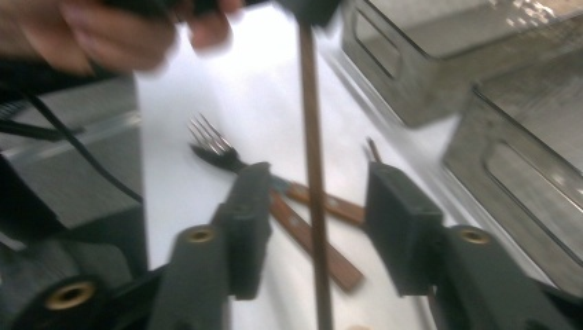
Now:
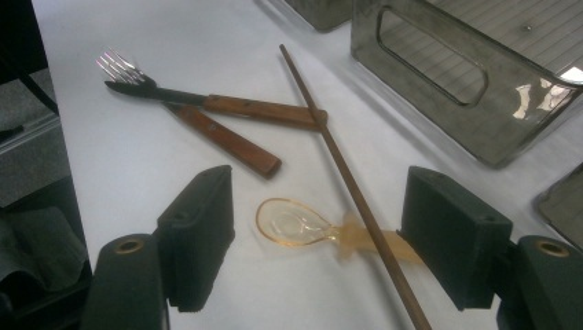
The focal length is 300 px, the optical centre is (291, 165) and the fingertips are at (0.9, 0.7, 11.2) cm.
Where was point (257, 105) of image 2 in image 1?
[340, 204]
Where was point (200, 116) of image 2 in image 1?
[282, 204]
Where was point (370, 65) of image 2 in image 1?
[464, 179]
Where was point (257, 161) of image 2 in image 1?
[340, 272]
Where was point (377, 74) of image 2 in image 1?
[470, 190]
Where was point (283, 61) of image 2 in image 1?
[369, 154]
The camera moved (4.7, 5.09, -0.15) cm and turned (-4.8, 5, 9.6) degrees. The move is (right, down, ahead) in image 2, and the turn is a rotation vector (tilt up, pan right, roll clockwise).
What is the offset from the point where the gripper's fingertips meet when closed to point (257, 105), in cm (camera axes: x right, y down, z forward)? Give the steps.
Same point in image 1: (340, 204)
Lens distortion: small
With the camera's turn undone = (340, 204) rotated by (4.8, -5, -9.6) degrees = (317, 172)
Parallax in y = 172 − 105 = 67 px
Pixels from centre = 172 − 165 = 7 px
Depth = (focal length × move down − pixels from centre × move ahead) / parallax = (300 × 5.09 − 7 × (-0.15)) / 67 = (1527 − (-1.05)) / 67 = 1528.05 / 67 = 22.8 cm
Right of the camera = (x − centre x) × depth / focal length = (257 − 291) × 22.8 / 300 = -2.6 cm
Down from the camera = (y − centre y) × depth / focal length = (105 − 165) × 22.8 / 300 = -4.6 cm
From the fingertips = (right, down, depth) − fingertips = (-2.6, -4.6, 22.8) − (0.9, 0.7, 11.2) = (-3.5, -5.3, 11.6) cm
Between the fingers? no
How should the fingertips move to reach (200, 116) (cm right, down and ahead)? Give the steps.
Same point in image 1: (282, 204)
Lens distortion: small
With the camera's turn undone = (282, 204) rotated by (4.8, -5, -9.6) degrees = (260, 182)
Parallax in y = 182 − 116 = 66 px
Pixels from centre = 182 − 165 = 17 px
Depth = (focal length × move down − pixels from centre × move ahead) / parallax = (300 × 5.09 − 17 × (-0.15)) / 66 = (1527 − (-2.55)) / 66 = 1529.55 / 66 = 23.2 cm
Right of the camera = (x − centre x) × depth / focal length = (200 − 291) × 23.2 / 300 = -7.0 cm
Down from the camera = (y − centre y) × depth / focal length = (116 − 165) × 23.2 / 300 = -3.8 cm
From the fingertips = (right, down, depth) − fingertips = (-7.0, -3.8, 23.2) − (0.9, 0.7, 11.2) = (-7.9, -4.5, 12.0) cm
Between the fingers? no
